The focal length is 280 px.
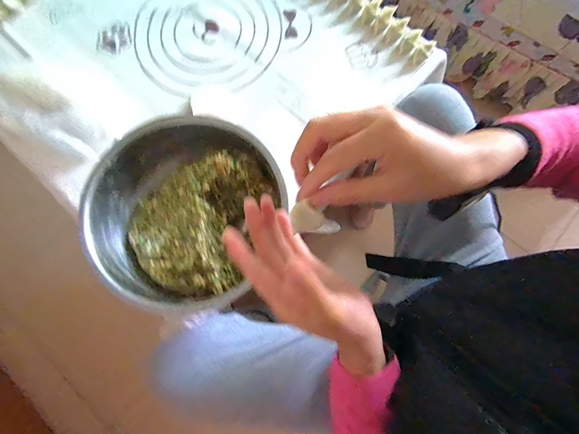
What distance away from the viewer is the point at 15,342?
90.2 centimetres

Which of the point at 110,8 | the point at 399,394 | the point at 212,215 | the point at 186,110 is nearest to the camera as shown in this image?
the point at 399,394

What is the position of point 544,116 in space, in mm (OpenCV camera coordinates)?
(239, -95, 262)

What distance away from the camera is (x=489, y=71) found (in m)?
0.885

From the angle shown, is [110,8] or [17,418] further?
[17,418]

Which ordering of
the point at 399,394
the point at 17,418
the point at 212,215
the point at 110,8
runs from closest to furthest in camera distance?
the point at 399,394 → the point at 212,215 → the point at 110,8 → the point at 17,418

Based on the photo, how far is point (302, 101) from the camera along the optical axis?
0.487m

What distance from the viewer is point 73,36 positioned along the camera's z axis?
0.525m

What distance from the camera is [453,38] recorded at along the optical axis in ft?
2.888

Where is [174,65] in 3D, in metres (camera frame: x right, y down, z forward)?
(-0.208, -0.274, 0.503)

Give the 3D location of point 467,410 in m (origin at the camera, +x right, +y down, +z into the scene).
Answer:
(0.182, 0.198, 0.285)

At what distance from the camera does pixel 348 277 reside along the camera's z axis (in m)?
0.837

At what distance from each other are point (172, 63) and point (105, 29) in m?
0.158

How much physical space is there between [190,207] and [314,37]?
15.05 inches

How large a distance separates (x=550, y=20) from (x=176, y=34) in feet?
2.705

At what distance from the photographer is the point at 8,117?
17.98 inches

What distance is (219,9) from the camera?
1.713 feet

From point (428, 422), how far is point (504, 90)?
3.351 feet

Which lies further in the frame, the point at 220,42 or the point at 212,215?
the point at 220,42

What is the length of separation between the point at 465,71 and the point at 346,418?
109.9 cm

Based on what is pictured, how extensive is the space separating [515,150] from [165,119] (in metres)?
0.389

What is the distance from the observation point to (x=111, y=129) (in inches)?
18.93

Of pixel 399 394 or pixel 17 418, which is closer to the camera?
pixel 399 394
